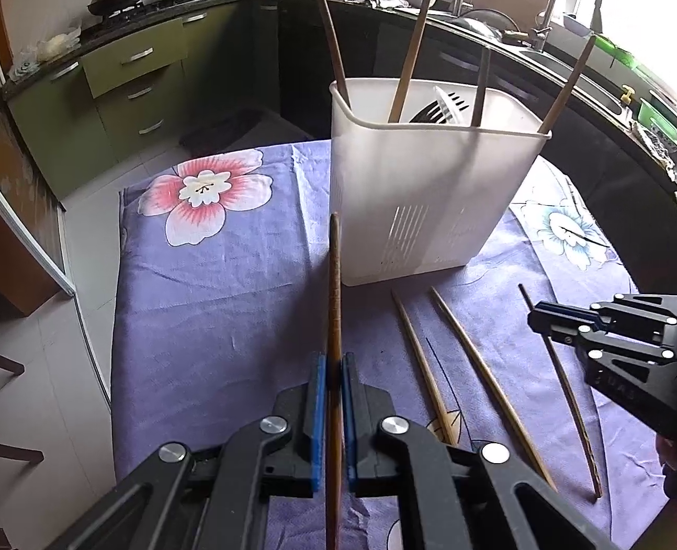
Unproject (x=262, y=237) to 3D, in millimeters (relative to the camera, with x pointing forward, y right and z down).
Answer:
(301, -73, -36)

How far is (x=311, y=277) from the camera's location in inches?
10.99

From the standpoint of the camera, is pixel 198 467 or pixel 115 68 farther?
pixel 115 68

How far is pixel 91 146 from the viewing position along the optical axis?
1159 mm

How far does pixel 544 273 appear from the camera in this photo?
30.2 centimetres

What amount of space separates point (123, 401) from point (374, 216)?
9.45 inches

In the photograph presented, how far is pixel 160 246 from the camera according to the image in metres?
0.289

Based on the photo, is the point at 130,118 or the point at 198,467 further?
the point at 130,118

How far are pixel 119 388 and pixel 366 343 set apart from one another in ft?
0.691

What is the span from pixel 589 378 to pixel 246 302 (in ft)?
0.833

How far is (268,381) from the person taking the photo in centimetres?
22.6

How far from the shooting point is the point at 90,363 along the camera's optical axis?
2.851 ft

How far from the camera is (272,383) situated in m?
0.225

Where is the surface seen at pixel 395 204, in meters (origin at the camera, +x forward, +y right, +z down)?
(0.196, 0.036, -0.044)

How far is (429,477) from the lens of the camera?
60 mm

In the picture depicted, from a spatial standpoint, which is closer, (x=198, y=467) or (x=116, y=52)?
(x=198, y=467)

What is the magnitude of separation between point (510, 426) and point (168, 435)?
26.8 centimetres

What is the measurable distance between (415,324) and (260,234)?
0.547ft

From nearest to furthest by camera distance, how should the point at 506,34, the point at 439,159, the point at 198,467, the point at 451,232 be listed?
the point at 198,467
the point at 439,159
the point at 451,232
the point at 506,34

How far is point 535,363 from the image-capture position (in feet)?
0.802

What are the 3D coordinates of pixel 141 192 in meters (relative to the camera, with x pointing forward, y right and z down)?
(0.344, -0.249, -0.107)

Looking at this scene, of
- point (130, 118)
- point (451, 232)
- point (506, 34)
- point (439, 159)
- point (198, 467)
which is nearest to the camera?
point (198, 467)

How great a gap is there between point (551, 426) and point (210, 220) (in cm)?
38.3
